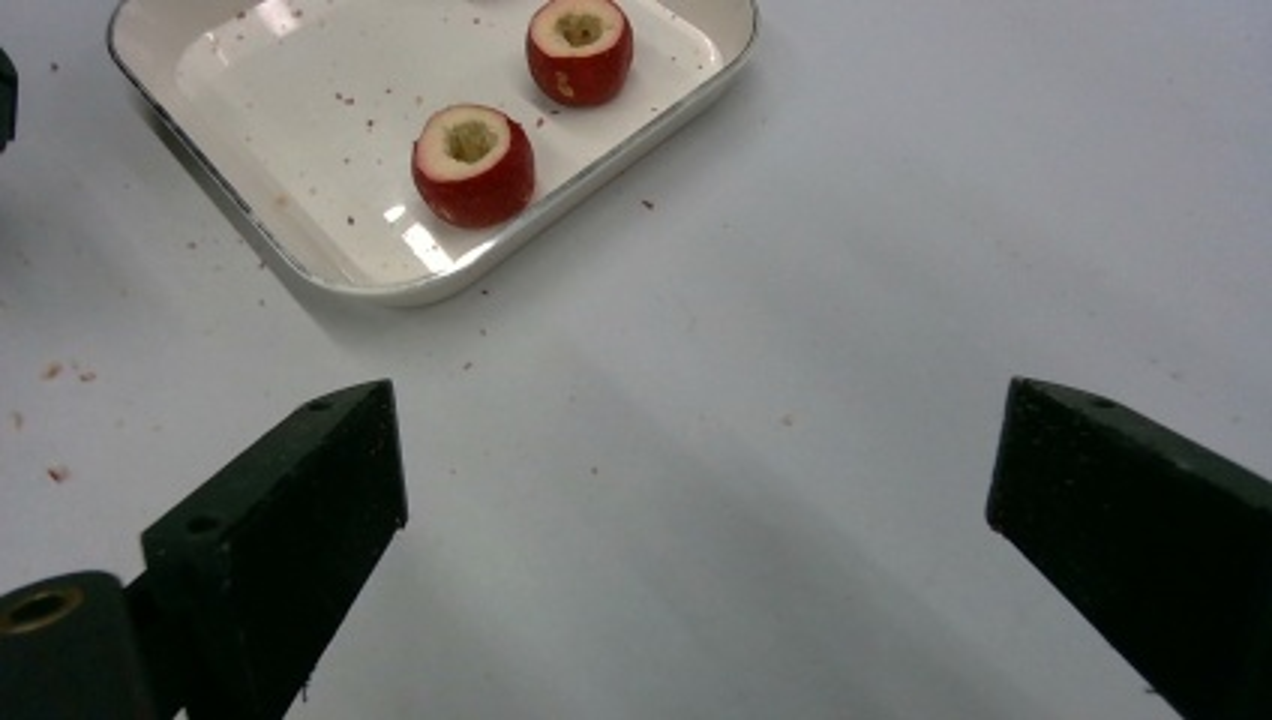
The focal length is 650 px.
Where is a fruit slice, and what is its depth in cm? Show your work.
Pixel: (475, 154)
Edges: (412, 166), (532, 166)
Size in pixels = 532 − 412 = 120 px
Real size ≈ 2.9 cm
Distance from the camera = focal length × real size ÷ size in pixels = 650 × 2.9 ÷ 120 = 15.7 cm
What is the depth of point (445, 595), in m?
0.136
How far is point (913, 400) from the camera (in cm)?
15.4
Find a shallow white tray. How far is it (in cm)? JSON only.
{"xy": [298, 85], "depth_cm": 19.7}
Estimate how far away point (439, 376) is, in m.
0.158
